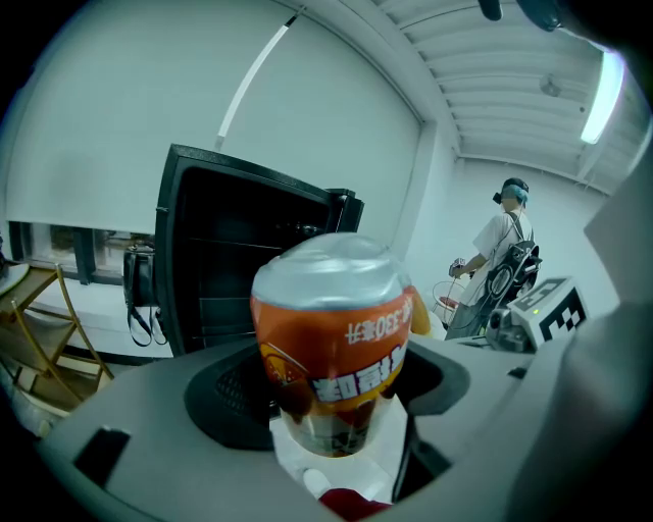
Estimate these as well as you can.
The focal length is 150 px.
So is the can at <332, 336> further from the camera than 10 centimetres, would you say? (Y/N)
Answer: N
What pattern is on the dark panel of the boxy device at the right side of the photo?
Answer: It has a black-and-white pattern of squares, like a checkered marker.
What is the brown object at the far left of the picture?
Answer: A wooden folding stepladder or rack
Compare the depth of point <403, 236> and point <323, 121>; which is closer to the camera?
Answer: point <323, 121>
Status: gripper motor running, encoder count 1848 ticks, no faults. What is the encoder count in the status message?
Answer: 1848 ticks
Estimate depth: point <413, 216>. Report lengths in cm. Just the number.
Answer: 151
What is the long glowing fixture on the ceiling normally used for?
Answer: Lighting the room
